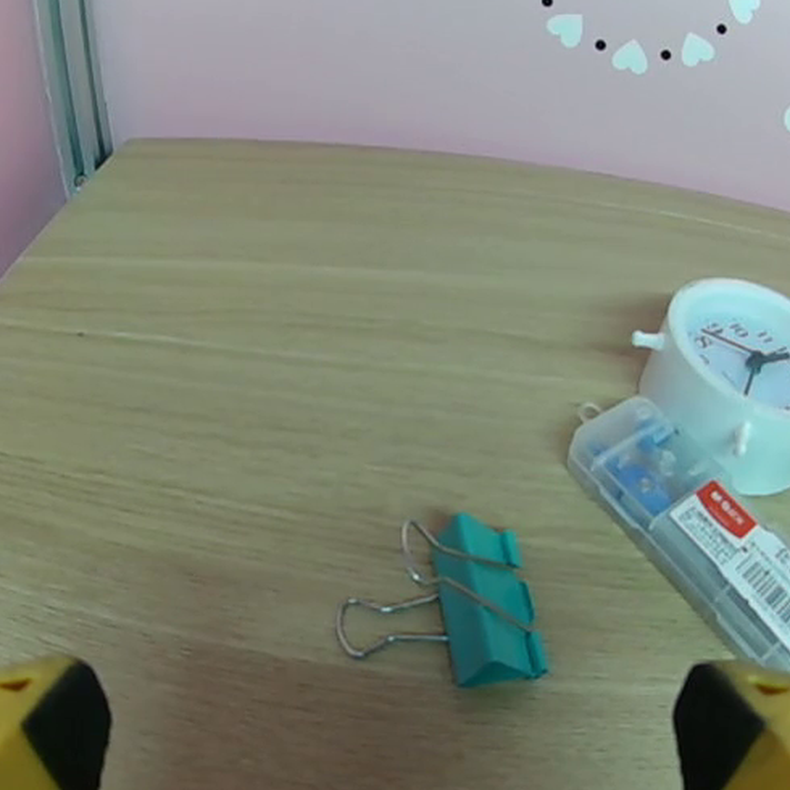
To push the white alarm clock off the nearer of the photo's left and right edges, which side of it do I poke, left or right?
left

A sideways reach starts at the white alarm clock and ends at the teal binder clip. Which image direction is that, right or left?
left

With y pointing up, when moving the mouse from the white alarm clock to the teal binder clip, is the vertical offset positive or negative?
negative

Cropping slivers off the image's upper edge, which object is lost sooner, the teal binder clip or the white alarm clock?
the white alarm clock

